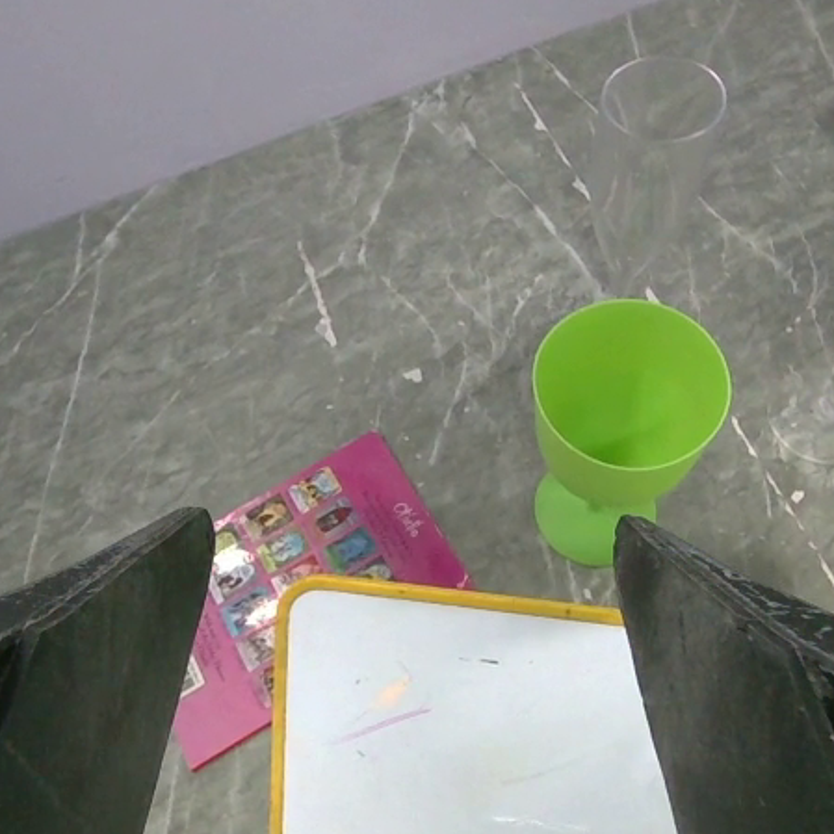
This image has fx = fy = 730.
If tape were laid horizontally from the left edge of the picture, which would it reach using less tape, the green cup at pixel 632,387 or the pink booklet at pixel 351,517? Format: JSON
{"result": "the pink booklet"}

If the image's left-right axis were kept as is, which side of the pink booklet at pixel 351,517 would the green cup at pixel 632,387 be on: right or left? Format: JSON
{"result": "right"}

